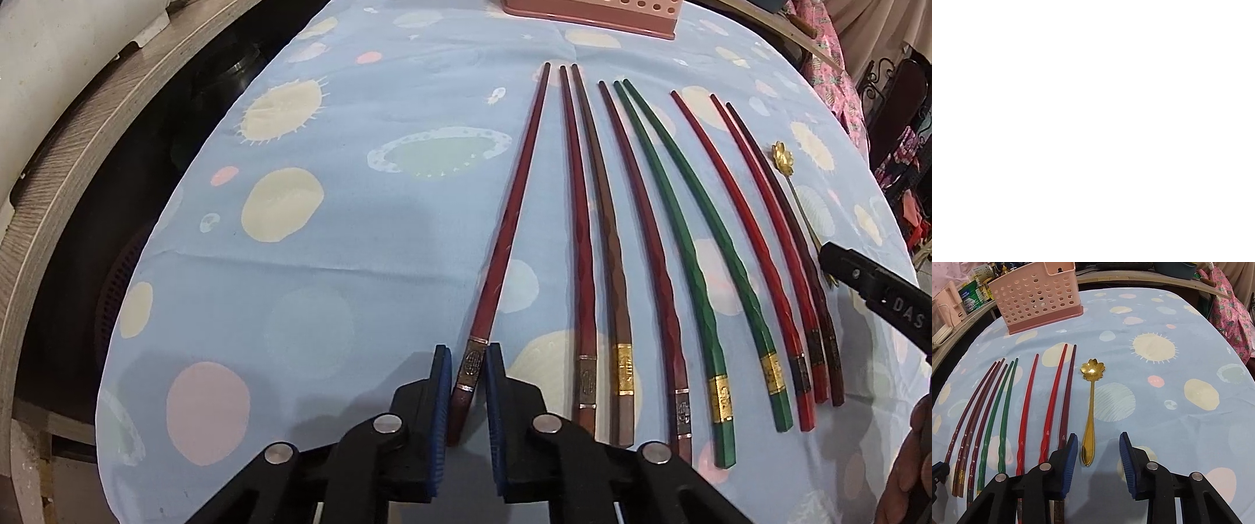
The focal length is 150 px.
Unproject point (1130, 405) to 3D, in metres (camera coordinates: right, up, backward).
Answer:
(0.037, -0.013, -0.147)

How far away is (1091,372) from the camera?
0.571 feet

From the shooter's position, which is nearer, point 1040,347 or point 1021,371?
point 1021,371

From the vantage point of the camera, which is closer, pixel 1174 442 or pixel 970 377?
pixel 1174 442

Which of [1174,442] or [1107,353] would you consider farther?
[1107,353]

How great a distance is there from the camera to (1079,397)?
16.3 cm

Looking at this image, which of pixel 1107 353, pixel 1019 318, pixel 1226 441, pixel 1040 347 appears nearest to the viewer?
pixel 1226 441

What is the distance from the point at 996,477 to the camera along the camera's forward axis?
0.06 metres

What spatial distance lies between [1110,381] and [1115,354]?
4.7 centimetres

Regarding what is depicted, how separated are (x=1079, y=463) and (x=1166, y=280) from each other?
644mm

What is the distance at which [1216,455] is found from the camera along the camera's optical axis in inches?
3.86

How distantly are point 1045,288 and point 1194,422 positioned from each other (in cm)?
32.4

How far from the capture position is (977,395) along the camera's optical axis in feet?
0.65

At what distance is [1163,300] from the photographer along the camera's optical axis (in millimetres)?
313

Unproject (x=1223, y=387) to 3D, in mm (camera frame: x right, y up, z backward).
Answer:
(162, 10, -139)

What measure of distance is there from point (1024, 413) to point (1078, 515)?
119 millimetres

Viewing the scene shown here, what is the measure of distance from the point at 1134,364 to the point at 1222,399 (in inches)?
4.62

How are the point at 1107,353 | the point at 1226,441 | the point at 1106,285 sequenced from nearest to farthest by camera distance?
the point at 1226,441, the point at 1107,353, the point at 1106,285

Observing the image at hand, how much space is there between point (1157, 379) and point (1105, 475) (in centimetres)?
11.5

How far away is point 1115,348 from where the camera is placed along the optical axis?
20.4 centimetres

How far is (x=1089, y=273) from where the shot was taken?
0.54 meters

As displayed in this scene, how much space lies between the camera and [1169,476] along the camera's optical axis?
63mm

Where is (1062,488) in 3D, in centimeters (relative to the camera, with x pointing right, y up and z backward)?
(-1.6, -4.7, -6.3)
